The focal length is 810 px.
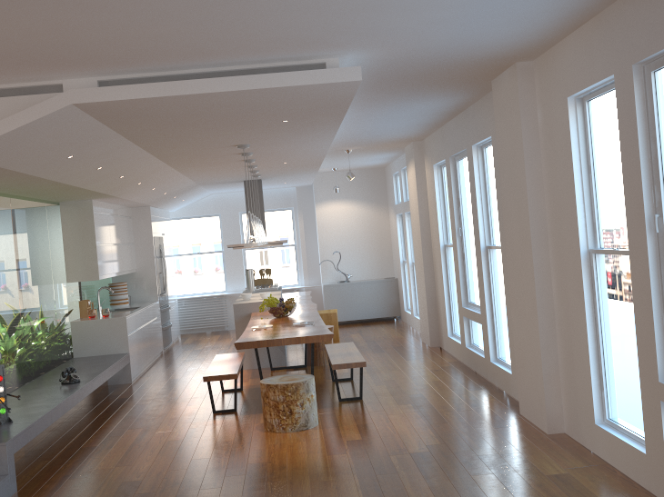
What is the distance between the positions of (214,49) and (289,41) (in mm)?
440

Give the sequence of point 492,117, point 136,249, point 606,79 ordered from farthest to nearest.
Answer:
point 136,249 → point 492,117 → point 606,79

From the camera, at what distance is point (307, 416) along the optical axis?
6647mm

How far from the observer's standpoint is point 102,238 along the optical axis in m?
10.1

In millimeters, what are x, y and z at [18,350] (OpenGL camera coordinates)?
(-3064, -996, -7824)

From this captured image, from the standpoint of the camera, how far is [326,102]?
18.8 feet

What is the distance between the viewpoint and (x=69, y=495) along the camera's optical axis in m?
5.35

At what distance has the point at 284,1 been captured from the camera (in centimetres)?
382

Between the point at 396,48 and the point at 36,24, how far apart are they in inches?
86.3

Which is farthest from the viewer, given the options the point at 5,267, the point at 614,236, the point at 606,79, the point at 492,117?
the point at 5,267

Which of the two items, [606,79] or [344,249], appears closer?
[606,79]

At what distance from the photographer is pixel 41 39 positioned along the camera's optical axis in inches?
161

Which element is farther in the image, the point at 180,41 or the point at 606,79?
the point at 606,79

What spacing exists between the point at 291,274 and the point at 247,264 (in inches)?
32.8

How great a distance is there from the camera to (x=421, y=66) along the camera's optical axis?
569 cm

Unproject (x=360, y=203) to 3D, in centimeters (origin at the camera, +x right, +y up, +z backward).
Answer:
(51, 80, -1446)

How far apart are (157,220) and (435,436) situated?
787 cm

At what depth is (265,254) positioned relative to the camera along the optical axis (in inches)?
591

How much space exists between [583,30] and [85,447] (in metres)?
4.96

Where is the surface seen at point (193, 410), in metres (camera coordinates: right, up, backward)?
(-1.35, -1.57, -7.82)

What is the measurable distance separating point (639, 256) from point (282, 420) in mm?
3313

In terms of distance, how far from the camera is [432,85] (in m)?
6.50

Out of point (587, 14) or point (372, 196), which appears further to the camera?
point (372, 196)
